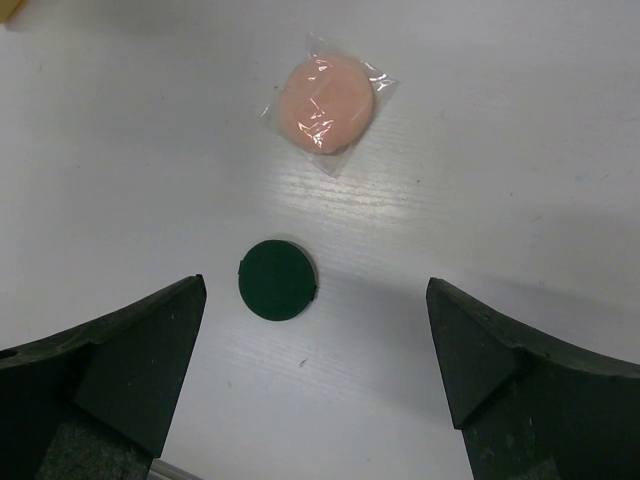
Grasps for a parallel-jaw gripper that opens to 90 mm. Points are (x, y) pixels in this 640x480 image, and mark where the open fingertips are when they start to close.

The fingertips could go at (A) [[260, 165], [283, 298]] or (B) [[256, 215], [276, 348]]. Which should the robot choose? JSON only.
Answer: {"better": "B", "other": "finger_hits_object"}

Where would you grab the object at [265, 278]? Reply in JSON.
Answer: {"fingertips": [[261, 225], [296, 334]]}

